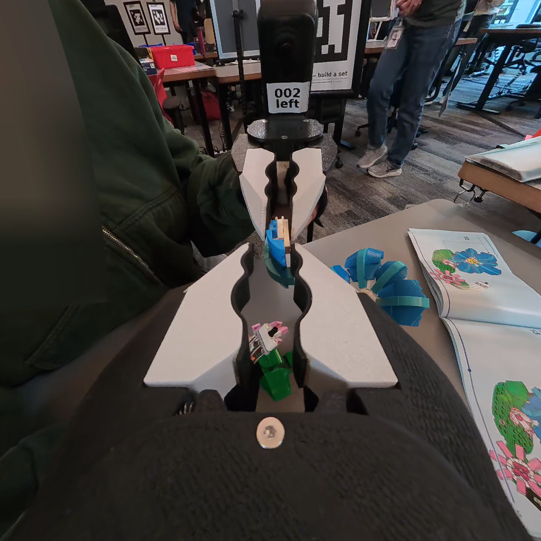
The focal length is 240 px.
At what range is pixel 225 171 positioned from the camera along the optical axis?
33.6 cm

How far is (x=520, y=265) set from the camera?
0.37 m

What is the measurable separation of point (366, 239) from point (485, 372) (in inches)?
9.73

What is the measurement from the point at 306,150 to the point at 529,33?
14.183ft

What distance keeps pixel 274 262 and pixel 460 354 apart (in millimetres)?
270

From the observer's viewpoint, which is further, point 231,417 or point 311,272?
point 311,272

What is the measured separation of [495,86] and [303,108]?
5757mm

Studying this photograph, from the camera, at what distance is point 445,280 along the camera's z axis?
334 mm

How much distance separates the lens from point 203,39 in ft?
9.45

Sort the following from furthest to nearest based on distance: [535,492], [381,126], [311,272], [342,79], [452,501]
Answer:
[381,126]
[342,79]
[535,492]
[311,272]
[452,501]

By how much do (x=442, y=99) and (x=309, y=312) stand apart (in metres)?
4.55

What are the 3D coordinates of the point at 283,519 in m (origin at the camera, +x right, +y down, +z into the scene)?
(0.002, 0.041, 0.040)

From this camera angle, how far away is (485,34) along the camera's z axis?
2.97m

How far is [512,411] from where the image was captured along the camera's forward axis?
9.41 inches

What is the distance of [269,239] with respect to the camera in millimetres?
133

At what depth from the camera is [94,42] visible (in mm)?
236

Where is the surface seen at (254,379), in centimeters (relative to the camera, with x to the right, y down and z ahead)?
(-1.7, 12.2, 27.3)

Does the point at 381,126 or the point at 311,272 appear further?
the point at 381,126

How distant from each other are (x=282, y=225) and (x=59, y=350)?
0.865ft

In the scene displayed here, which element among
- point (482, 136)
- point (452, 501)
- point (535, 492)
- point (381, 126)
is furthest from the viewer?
point (482, 136)

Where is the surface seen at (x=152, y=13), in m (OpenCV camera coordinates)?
(-1.556, -3.401, 3.123)

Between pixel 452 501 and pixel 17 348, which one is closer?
pixel 452 501

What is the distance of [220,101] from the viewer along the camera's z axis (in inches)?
71.66
